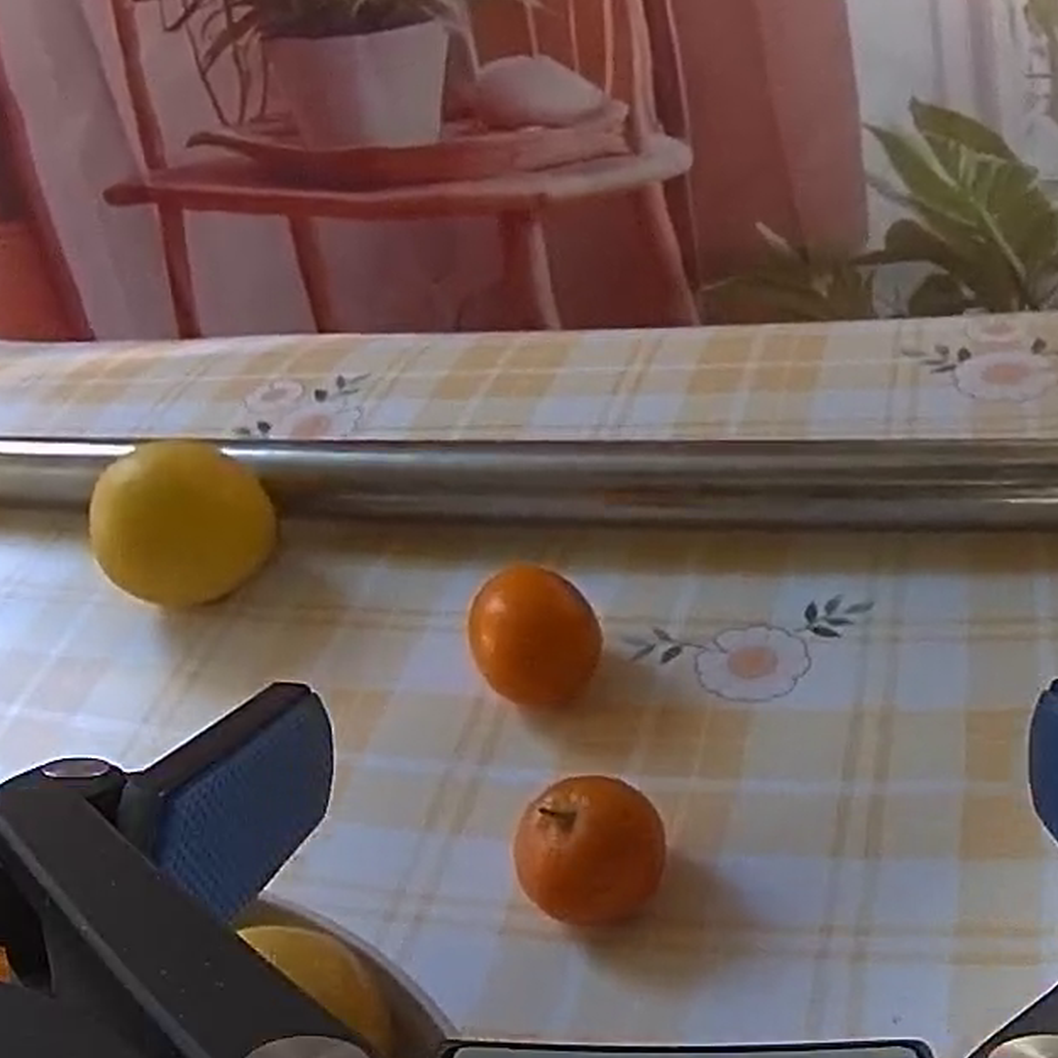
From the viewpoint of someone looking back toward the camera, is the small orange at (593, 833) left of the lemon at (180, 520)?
yes
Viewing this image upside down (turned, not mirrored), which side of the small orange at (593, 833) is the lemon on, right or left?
right
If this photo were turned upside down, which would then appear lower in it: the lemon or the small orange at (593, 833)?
the lemon
